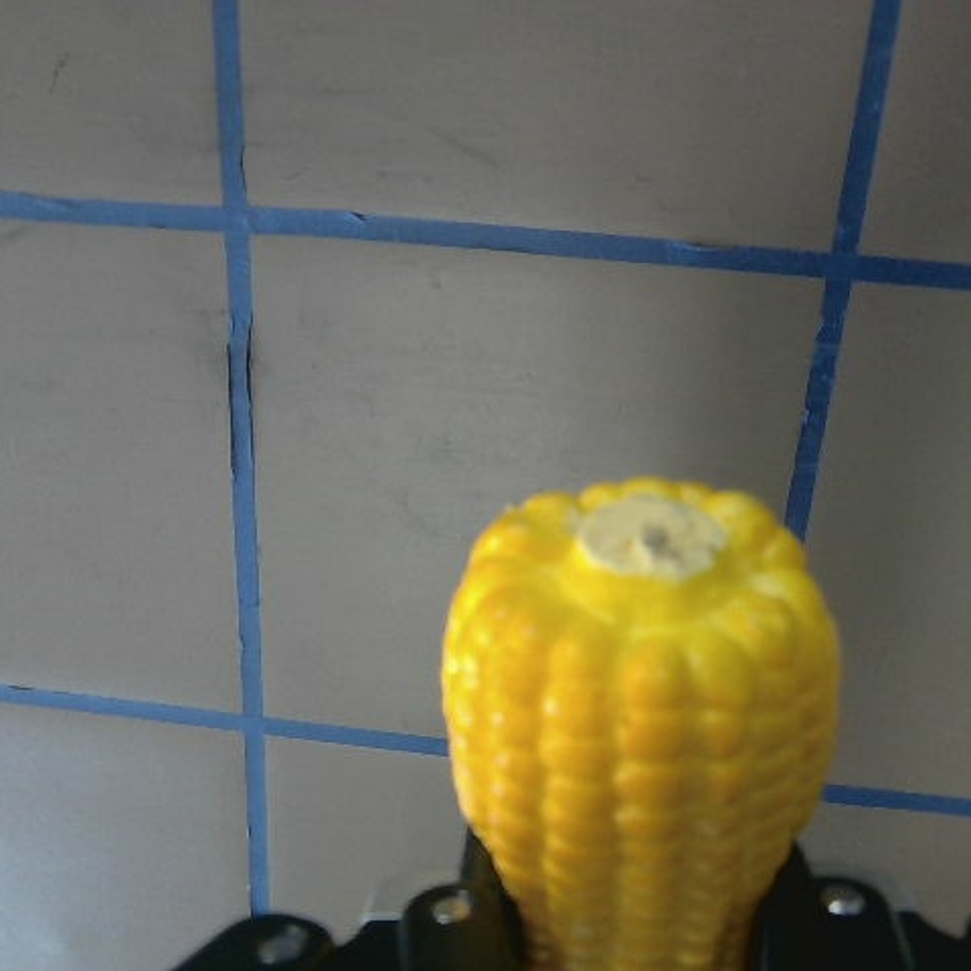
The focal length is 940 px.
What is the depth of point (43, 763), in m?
0.475
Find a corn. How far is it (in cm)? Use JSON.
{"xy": [644, 656], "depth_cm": 9.6}
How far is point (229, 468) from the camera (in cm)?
41.1
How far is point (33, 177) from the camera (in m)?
0.377
